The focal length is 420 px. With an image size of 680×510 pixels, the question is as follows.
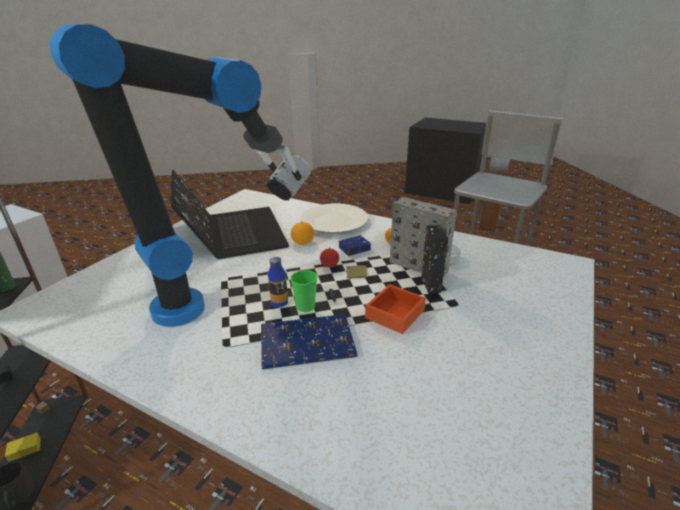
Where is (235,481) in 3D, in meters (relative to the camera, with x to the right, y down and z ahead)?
(-0.354, 0.764, 1.403)

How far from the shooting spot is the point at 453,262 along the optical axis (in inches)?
50.42

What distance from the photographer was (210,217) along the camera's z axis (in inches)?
62.39

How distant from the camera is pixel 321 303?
44.07 inches

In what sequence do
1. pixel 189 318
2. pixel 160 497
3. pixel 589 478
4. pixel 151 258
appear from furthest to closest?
pixel 160 497, pixel 189 318, pixel 151 258, pixel 589 478

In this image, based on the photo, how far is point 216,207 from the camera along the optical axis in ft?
5.58

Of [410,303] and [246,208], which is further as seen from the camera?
[246,208]

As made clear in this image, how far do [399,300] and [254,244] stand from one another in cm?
55.1

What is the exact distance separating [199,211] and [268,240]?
0.28 m

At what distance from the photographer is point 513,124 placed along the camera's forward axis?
8.195 feet

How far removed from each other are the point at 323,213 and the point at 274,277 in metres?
0.61

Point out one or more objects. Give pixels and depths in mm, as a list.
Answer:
- box (354, 245): 1347 mm
- plate (334, 218): 1590 mm
- cup (304, 291): 1043 mm
- laptop (227, 226): 1516 mm

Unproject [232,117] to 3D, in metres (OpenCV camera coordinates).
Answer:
(-0.244, -0.312, 0.944)

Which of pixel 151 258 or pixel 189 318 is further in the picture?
pixel 189 318

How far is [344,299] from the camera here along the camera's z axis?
1132mm

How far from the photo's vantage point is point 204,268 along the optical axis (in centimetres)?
128.8

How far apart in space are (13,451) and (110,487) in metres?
0.39

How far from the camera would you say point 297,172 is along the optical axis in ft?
3.61
